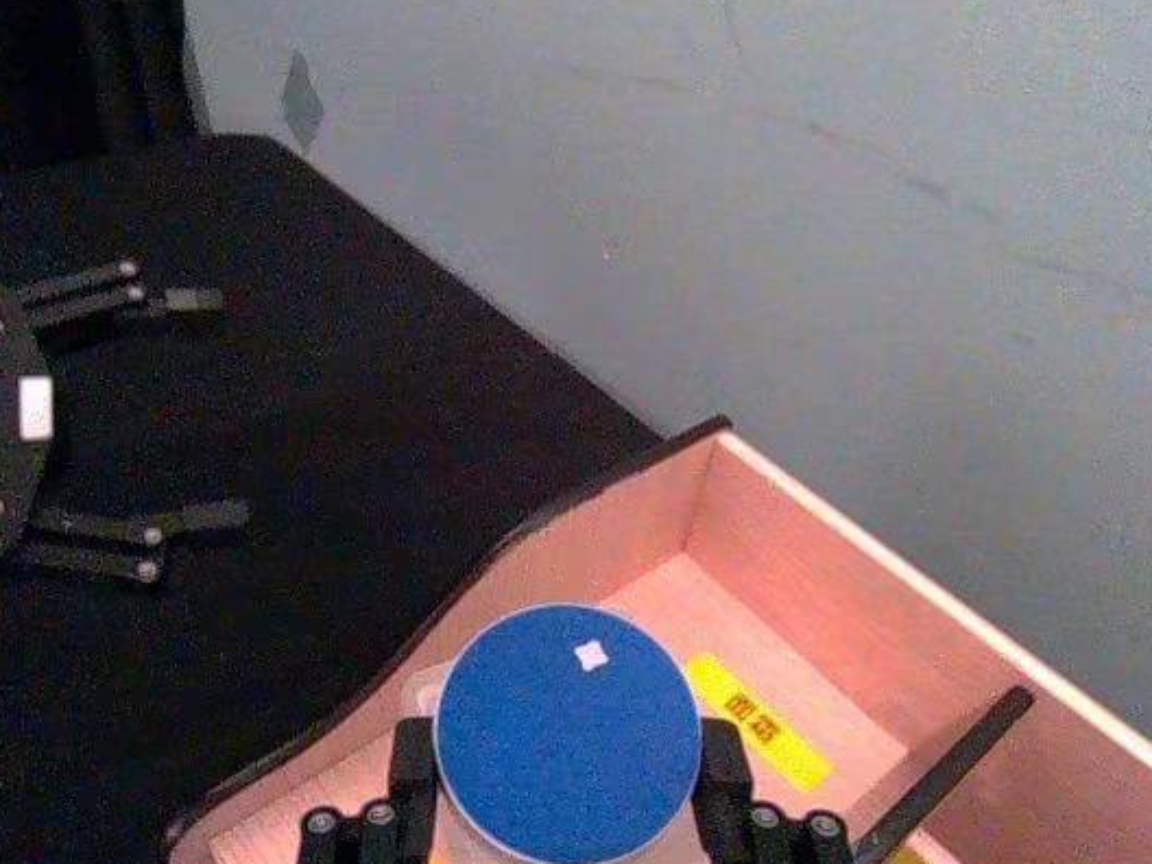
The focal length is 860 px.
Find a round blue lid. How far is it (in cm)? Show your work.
Pixel: (566, 732)
Opposite edges: (473, 641), (663, 831)
Span in the image = sqrt((663 - 473)**2 + (831 - 641)**2) = 269 px
True span ~ 4.6 cm
Distance from the camera = focal length * true span / span in the image = 860 * 4.6 / 269 = 14.7 cm
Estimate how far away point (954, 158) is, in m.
0.29
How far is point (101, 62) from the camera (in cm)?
73.1
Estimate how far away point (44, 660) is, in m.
0.34
